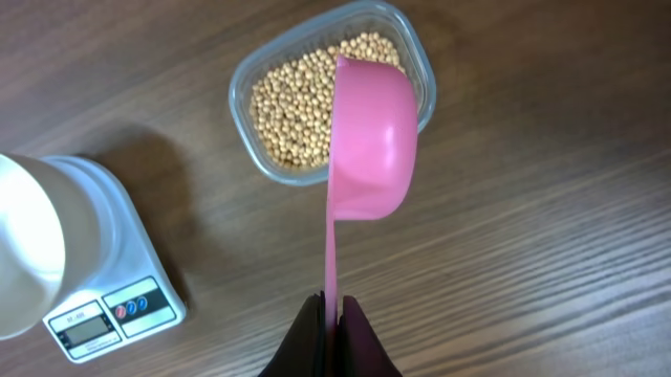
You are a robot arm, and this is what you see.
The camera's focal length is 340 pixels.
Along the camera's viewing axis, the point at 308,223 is thirty-six centimetres out.
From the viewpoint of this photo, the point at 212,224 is thirty-seven centimetres away.
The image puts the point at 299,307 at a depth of thirty-six centimetres.
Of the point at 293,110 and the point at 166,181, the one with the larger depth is the point at 166,181.
